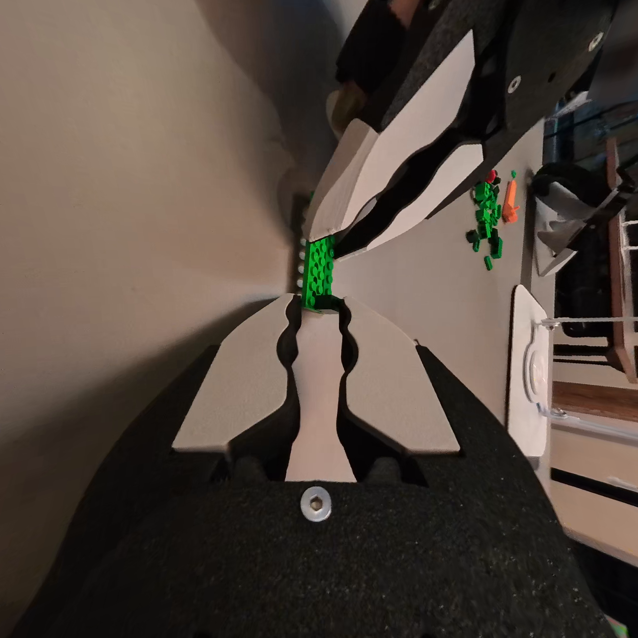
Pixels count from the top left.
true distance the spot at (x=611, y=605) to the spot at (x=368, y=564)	4.09 m
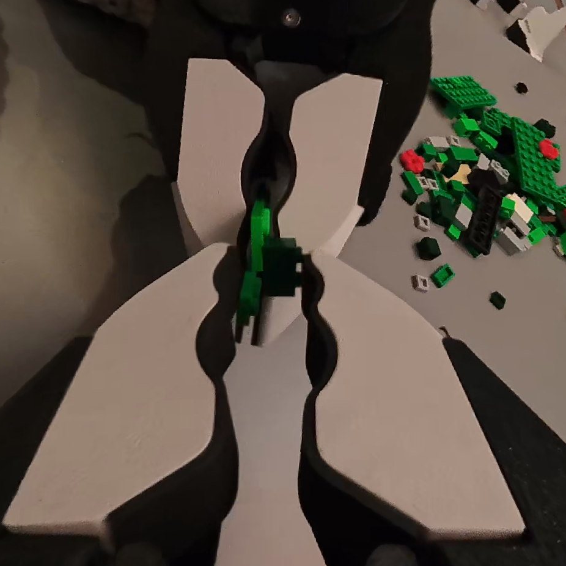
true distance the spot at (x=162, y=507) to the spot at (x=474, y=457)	0.04 m
